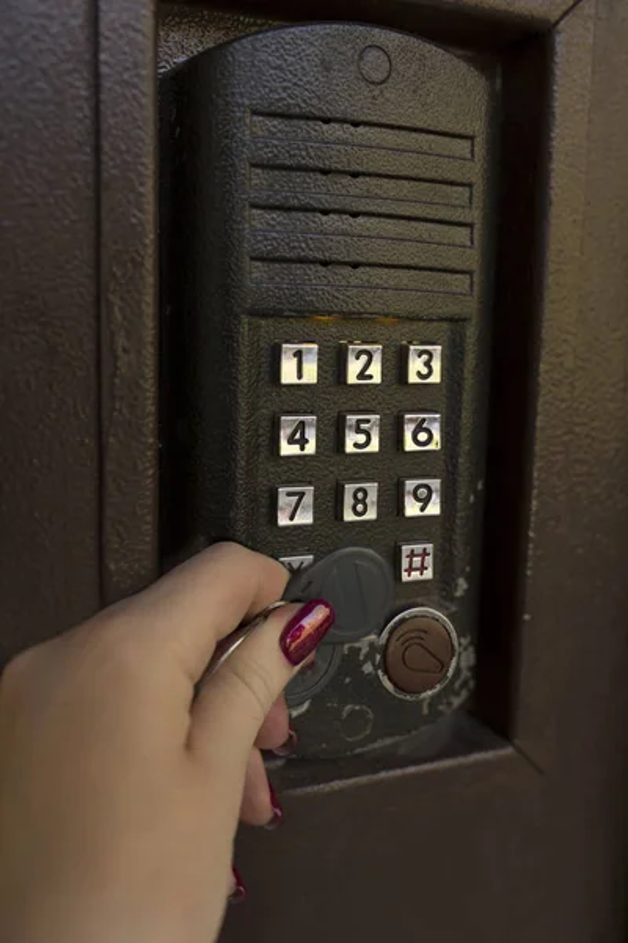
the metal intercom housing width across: 9.8 cm
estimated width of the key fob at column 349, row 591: 3.3 cm
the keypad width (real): 5.2 cm
